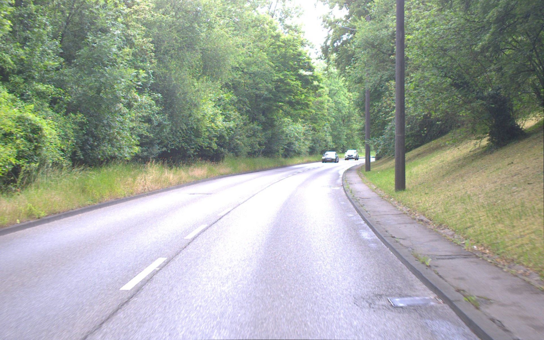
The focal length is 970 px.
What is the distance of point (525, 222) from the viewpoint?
14736 mm

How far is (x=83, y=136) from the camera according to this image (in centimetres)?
2976

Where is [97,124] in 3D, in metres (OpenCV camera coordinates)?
(-5.46, -1.31, 30.62)

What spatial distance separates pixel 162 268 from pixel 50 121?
12.6 m

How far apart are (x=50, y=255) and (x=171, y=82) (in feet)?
98.8

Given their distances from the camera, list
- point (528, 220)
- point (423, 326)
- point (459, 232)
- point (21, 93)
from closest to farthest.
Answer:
point (423, 326), point (528, 220), point (459, 232), point (21, 93)

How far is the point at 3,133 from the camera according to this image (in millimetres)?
20437

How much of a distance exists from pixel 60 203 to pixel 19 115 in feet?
12.2

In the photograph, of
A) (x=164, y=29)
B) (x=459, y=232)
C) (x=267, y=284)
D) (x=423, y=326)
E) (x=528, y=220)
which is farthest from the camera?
(x=164, y=29)

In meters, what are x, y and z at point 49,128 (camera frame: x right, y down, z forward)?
(-5.46, -0.94, 24.00)

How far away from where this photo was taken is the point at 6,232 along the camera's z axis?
55.4ft

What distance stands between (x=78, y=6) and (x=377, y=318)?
24.4m

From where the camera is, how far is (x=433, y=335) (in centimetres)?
819

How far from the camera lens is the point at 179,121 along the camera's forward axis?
145 ft

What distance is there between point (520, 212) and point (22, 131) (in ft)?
41.1

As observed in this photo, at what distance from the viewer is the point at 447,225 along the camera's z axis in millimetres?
18083

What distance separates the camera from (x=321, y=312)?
30.7 feet

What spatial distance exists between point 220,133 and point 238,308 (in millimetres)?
46212

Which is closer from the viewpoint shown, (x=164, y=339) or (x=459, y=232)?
(x=164, y=339)

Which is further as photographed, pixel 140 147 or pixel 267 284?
pixel 140 147

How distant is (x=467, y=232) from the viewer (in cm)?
1619

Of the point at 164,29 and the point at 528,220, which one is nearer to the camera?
the point at 528,220

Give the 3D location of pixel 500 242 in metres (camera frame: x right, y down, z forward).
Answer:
(3.24, 1.06, 13.67)
